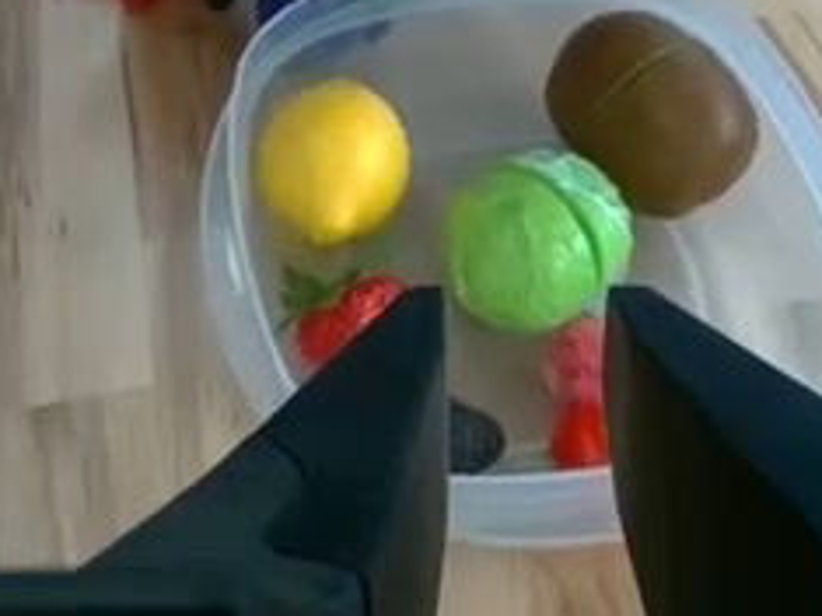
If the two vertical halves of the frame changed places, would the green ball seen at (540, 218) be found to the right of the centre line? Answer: No
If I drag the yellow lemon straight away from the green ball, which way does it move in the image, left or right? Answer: Left
